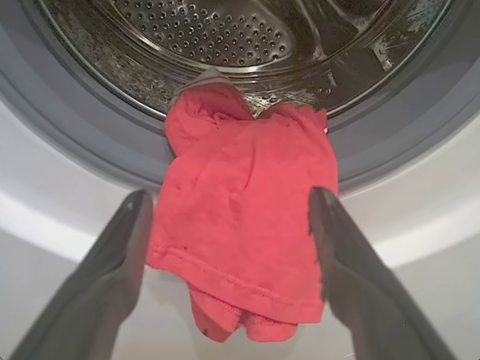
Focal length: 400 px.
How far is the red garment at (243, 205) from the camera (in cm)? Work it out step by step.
Real size ≈ 15.5 cm
Edge pixels: (229, 334), (254, 119)
Size in pixels = √((254 - 229)² + (334 - 119)²) = 216 px
Depth = focal length × real size / size in pixels = 400 × 15.5 / 216 = 28.7 cm
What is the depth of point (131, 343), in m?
0.404
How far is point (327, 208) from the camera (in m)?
0.098
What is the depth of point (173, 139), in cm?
30.7
